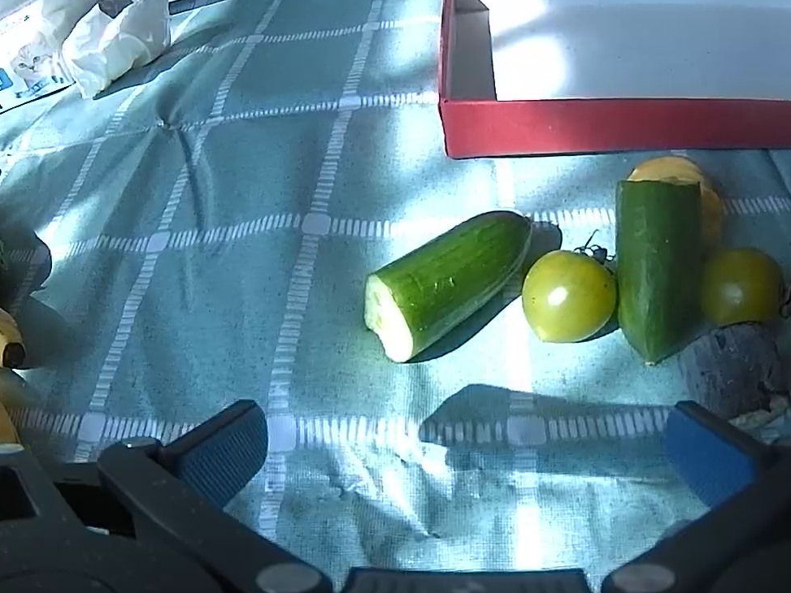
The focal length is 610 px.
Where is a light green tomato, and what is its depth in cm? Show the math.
Position in the image: (569, 290)
Endpoints: (521, 296), (615, 296)
Size in the image = 615 - 521 = 94 px
Actual size ≈ 3.5 cm
Distance from the camera = focal length * actual size / size in the image = 610 * 3.5 / 94 = 22.7 cm
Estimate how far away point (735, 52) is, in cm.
35.9
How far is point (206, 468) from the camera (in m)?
0.10
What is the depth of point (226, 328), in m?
0.24
